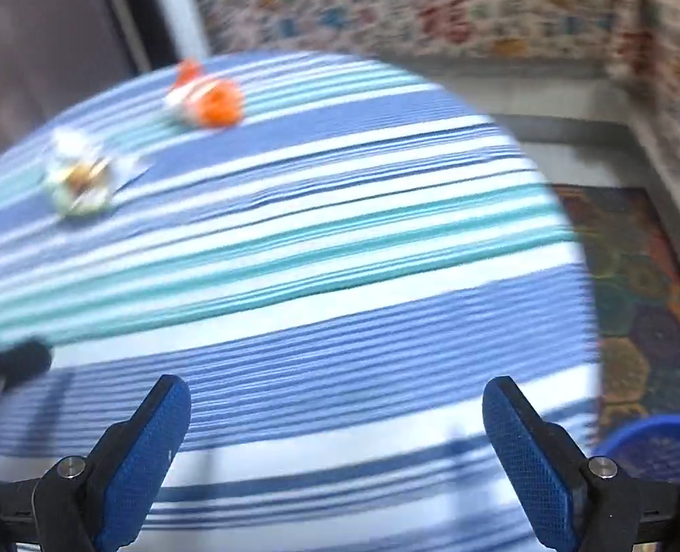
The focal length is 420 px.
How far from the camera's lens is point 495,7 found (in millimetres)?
678

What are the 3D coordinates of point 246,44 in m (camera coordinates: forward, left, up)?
(0.832, 0.215, 0.532)

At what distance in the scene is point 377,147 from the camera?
0.27 meters

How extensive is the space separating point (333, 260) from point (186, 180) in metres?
0.14

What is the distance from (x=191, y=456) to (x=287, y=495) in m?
0.04

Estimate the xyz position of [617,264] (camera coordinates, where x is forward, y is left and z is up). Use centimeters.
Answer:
(70.9, -56.7, 2.1)

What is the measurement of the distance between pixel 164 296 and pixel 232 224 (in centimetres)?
6.0

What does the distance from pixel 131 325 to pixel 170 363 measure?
3.8cm

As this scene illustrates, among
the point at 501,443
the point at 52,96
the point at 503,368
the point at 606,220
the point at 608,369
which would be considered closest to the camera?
the point at 501,443

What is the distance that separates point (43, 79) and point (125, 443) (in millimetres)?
1295

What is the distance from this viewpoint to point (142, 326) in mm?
199

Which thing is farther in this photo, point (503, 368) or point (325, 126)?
point (325, 126)

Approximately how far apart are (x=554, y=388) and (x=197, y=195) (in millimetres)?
241

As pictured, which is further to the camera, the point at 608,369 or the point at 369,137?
the point at 608,369

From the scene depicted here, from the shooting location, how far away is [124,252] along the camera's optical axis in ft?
0.78

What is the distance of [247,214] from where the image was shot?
0.24 m

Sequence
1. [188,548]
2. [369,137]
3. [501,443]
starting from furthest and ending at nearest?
1. [369,137]
2. [188,548]
3. [501,443]

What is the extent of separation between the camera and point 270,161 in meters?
0.28

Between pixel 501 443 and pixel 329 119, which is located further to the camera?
pixel 329 119

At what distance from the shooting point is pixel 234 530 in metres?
0.13

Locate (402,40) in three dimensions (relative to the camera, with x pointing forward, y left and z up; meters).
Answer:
(0.780, -0.135, 0.505)

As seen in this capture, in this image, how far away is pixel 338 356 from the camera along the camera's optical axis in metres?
0.18

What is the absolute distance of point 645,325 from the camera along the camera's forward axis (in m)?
0.62
